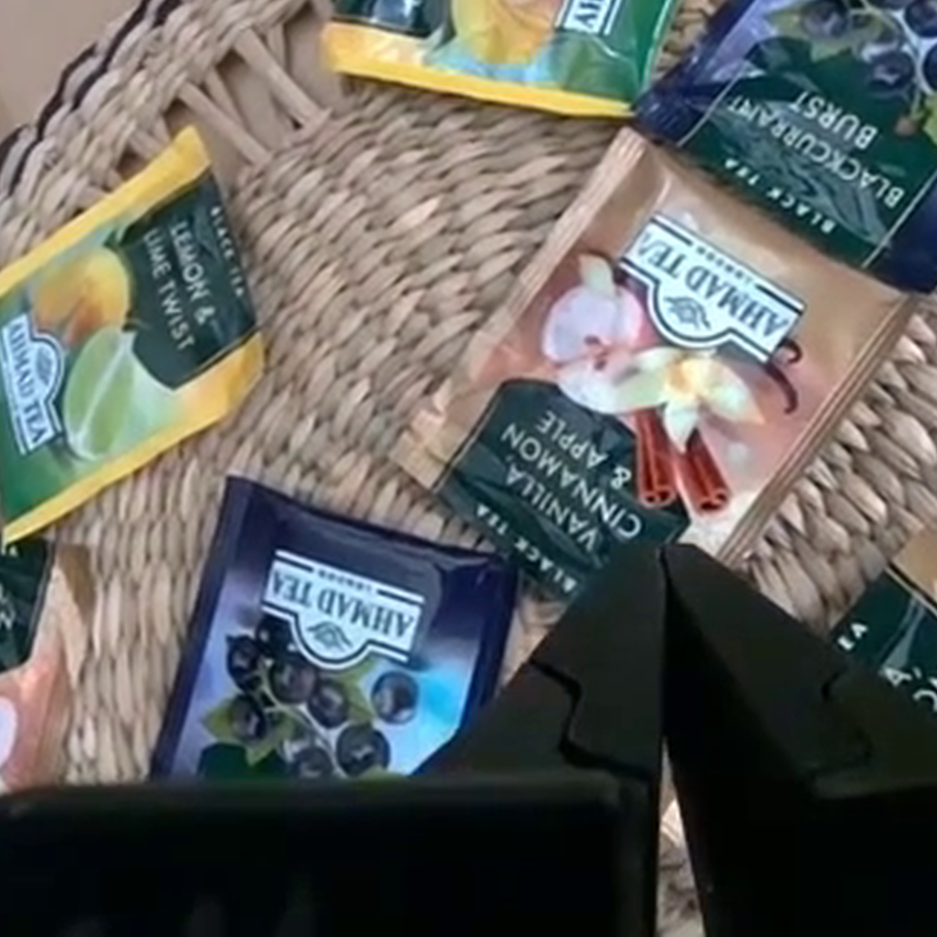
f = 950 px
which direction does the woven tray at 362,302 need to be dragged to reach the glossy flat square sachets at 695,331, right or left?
right
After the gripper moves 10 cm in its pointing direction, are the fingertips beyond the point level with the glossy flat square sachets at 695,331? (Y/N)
Y
